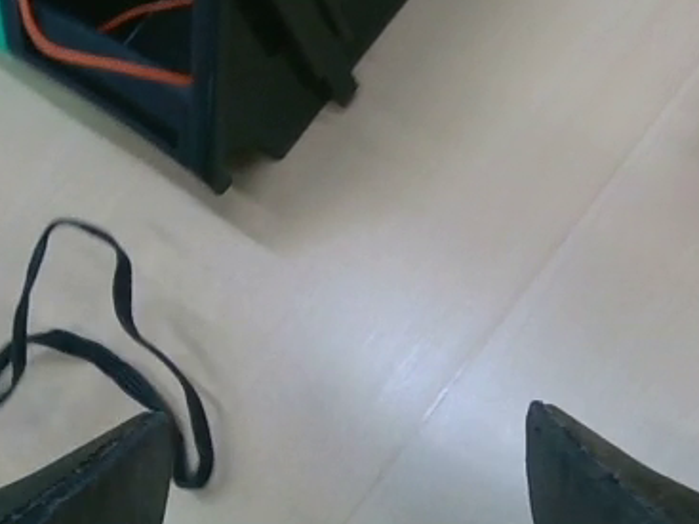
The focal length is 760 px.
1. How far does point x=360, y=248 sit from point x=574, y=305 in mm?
68 millimetres
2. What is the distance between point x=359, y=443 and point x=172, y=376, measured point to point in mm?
69 millimetres
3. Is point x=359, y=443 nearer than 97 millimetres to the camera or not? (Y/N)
N
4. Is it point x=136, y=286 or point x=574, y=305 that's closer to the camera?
point x=574, y=305
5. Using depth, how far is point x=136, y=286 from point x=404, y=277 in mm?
97 millimetres
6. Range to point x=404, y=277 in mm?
225 millimetres
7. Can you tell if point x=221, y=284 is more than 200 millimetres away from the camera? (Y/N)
Y
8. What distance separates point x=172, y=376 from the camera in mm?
240 millimetres
